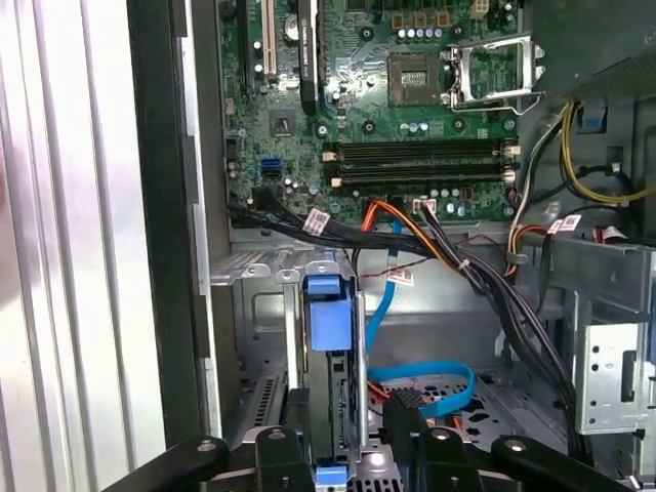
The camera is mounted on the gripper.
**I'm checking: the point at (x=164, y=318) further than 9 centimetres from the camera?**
Yes.

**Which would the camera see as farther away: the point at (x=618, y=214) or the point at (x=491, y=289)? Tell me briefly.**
The point at (x=618, y=214) is farther.

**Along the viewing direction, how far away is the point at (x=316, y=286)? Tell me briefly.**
Approximately 21 centimetres.

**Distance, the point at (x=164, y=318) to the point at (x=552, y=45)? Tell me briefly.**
approx 33 centimetres

